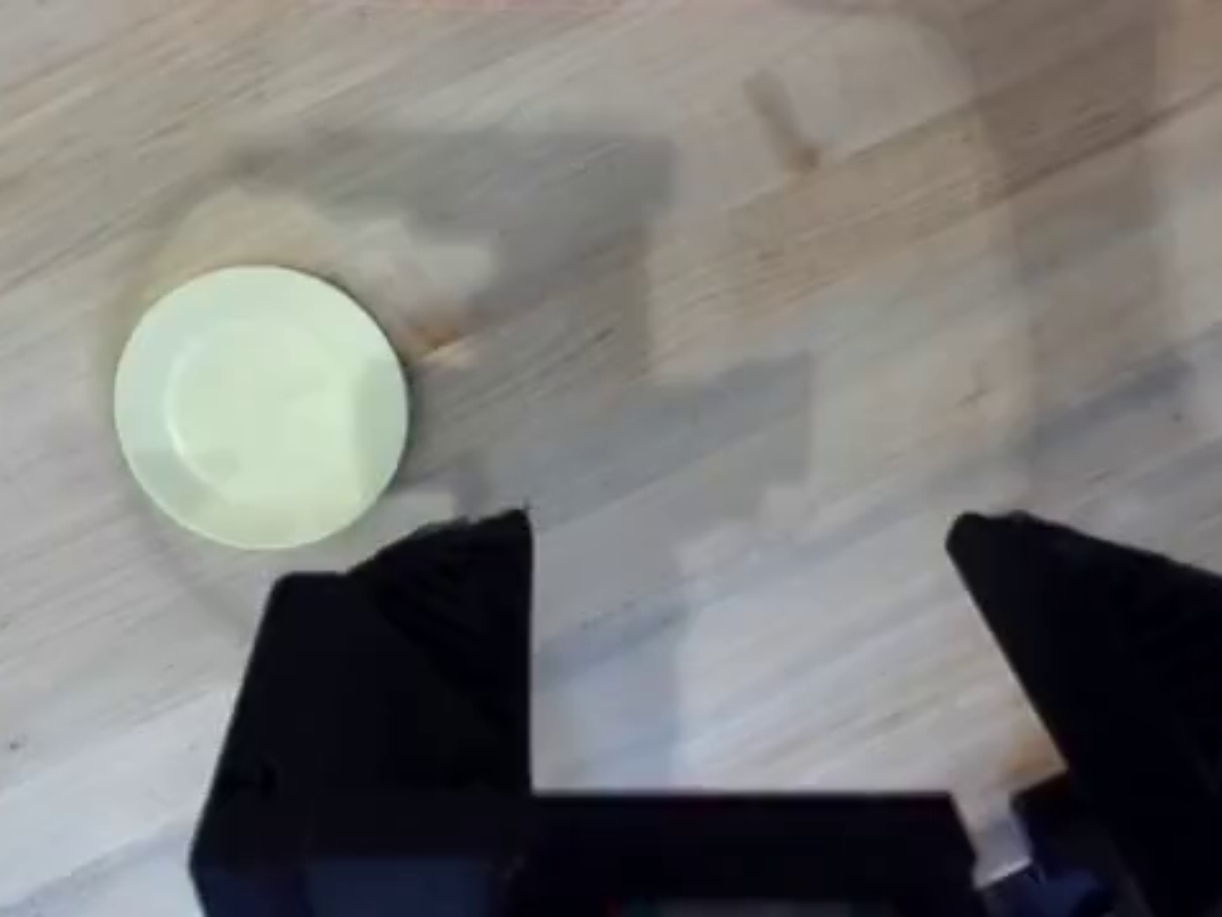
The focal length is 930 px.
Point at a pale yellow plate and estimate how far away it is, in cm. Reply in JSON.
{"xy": [263, 411], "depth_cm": 37.7}
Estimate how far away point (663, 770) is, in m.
0.435
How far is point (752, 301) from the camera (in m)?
0.395
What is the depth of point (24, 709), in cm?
39.6
